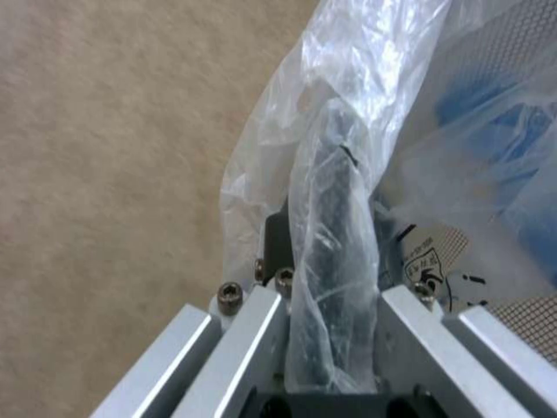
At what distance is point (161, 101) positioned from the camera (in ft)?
1.58

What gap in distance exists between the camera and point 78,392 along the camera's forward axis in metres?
0.34

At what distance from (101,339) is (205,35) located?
437mm

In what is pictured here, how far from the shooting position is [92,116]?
17.41 inches

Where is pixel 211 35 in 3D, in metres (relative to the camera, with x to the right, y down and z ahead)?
(-0.133, -0.261, 0.558)

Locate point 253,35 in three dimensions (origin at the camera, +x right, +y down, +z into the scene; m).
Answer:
(-0.051, -0.276, 0.588)

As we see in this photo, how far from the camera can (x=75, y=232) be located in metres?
0.39

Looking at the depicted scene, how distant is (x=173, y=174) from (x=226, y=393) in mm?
423

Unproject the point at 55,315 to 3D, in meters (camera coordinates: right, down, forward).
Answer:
(-0.279, 0.098, 0.350)

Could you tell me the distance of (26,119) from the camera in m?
0.41

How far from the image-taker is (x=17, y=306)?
13.51 inches

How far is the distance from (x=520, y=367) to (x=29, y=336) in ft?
1.50

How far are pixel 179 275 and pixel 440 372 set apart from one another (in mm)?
386

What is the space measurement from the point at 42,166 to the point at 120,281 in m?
0.17

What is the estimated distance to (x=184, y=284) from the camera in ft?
1.33

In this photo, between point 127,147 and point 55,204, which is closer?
point 55,204

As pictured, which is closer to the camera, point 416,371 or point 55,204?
point 416,371

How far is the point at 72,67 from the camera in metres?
0.46

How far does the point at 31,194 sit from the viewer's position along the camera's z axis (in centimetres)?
38.5

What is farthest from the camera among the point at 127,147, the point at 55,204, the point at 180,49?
the point at 180,49

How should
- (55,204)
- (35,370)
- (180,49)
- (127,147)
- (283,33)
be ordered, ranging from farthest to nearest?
(283,33)
(180,49)
(127,147)
(55,204)
(35,370)

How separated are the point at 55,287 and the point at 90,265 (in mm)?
42
